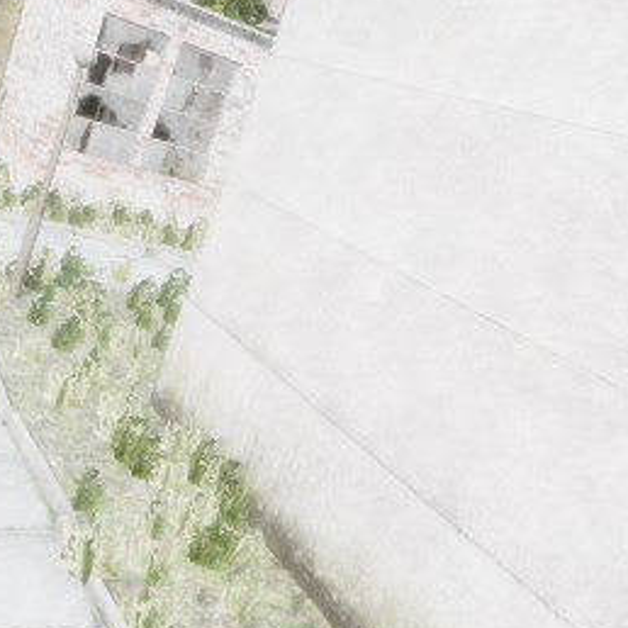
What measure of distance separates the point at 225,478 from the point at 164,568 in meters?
1.32

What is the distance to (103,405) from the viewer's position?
25.5 ft

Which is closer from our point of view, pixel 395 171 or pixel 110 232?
pixel 395 171

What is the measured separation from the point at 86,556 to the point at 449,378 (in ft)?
8.84

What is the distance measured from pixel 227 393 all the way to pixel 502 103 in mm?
3624

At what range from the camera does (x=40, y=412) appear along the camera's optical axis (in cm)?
731

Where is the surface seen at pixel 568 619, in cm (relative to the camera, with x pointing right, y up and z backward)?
(137, -169, -479)

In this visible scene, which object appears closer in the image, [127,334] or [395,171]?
[395,171]

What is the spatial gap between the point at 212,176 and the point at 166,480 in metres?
13.2

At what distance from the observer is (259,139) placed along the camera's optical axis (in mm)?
7610

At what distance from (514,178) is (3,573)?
14.0 ft

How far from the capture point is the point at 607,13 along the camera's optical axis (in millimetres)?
5021

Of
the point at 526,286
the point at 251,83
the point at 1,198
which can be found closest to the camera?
the point at 526,286

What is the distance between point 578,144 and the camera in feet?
16.6

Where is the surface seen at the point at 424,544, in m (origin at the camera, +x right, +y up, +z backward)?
(0.69, -1.53, -5.57)

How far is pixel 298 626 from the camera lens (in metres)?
5.91

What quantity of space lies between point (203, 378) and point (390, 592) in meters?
2.93

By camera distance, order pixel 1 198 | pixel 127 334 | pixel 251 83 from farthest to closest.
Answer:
1. pixel 251 83
2. pixel 1 198
3. pixel 127 334

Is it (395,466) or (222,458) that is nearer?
(395,466)

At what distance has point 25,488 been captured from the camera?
606 cm

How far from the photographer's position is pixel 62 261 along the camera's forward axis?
38.8 feet

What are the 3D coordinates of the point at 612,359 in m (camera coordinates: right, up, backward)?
(1.64, -0.23, -4.76)

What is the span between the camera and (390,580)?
575 cm
